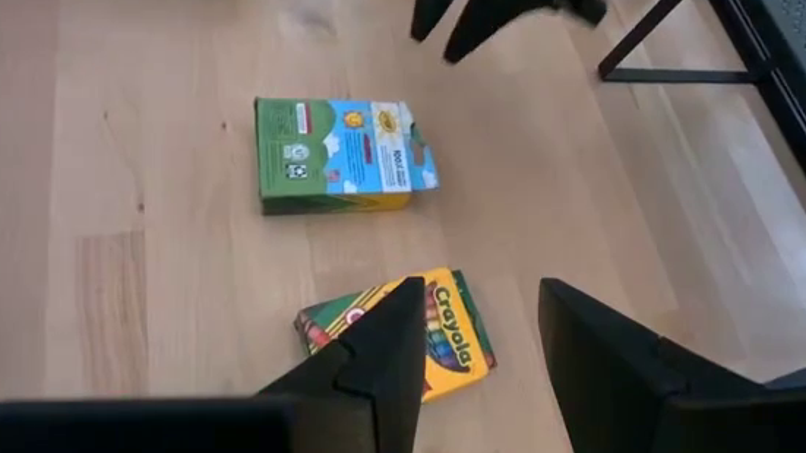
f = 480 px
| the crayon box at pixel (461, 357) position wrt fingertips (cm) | 0.0 left / 12.6 down / 14.6 forward |
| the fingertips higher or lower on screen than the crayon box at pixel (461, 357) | higher |
